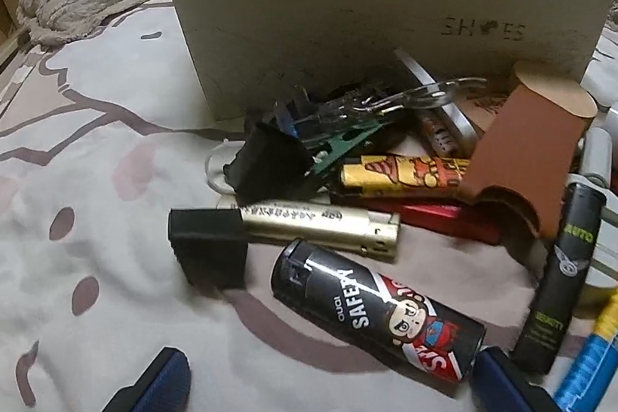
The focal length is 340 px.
Looking at the picture, what's the actual width of the black lighter located at (379, 317)?

roughly 27 mm

Report the depth value at the bedsheet located at (53, 294).

roughly 126 mm

Which is nearer to us in this shot, the black lighter located at (379, 317) or the shoe box located at (387, 17)?

the black lighter

